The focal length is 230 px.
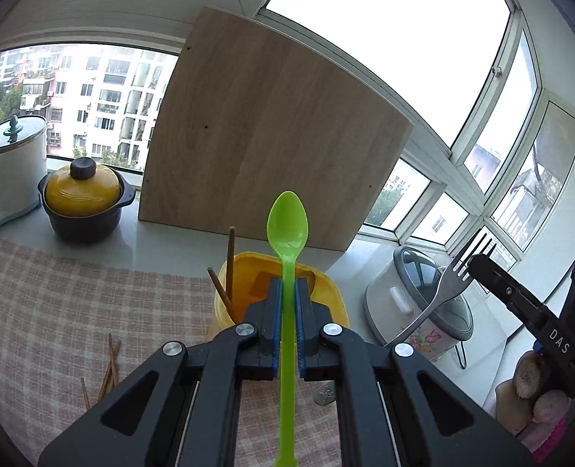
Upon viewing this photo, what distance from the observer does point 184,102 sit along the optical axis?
1.010 feet

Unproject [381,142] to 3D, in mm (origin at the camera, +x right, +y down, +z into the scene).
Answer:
(226, -215, 494)

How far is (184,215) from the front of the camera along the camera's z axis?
425 millimetres

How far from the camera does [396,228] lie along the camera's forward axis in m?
0.946

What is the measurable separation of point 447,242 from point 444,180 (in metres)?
0.789

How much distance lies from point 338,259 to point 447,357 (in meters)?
0.466

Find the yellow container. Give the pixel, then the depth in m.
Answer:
(334, 292), 0.279 m

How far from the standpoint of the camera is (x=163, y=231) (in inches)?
15.91

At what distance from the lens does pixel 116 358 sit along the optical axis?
0.198 meters

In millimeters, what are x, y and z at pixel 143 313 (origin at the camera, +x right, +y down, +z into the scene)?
(-200, 114, 266)

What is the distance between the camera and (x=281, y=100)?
364 mm

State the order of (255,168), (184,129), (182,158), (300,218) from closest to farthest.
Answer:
(300,218), (184,129), (182,158), (255,168)

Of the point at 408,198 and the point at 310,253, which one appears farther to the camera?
the point at 408,198

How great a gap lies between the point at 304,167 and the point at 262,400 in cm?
42.2

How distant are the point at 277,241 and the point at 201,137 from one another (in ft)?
1.014

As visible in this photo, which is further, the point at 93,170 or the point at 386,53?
the point at 386,53

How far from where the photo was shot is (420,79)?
1.675 feet

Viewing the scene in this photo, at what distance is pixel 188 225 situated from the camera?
441mm

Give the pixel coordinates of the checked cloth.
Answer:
(60, 296)
